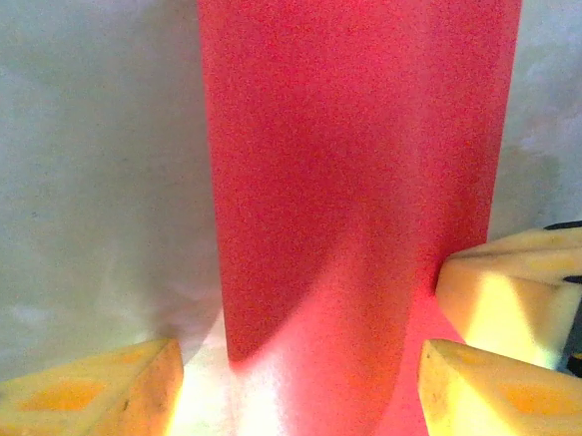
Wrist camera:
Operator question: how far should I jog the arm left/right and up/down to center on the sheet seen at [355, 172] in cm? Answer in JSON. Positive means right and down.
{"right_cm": 1.4, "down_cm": -3.4}
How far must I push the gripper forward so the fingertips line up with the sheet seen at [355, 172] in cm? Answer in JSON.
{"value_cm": 2.1}
